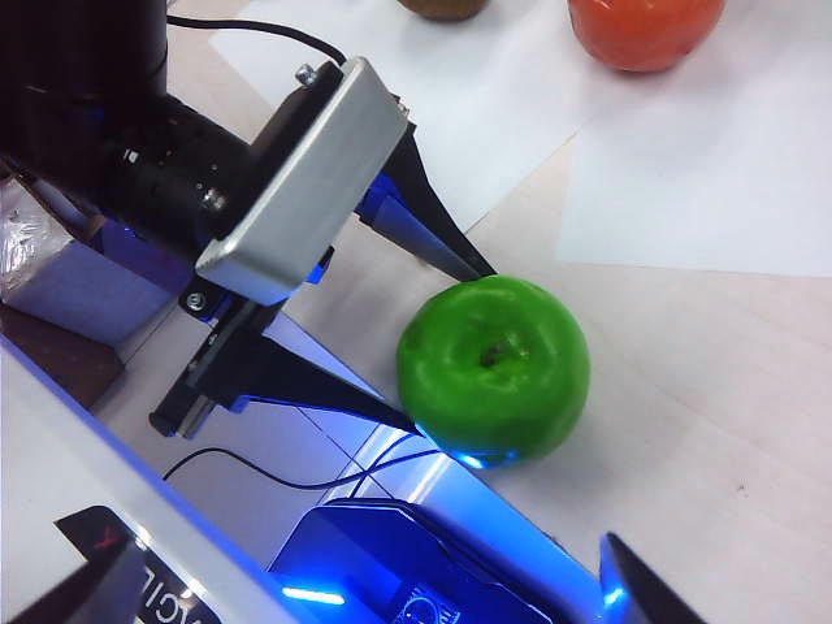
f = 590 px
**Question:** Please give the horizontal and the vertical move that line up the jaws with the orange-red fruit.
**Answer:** Right 0.11 metres and up 0.05 metres.

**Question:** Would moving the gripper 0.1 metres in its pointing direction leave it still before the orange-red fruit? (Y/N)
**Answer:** Y.

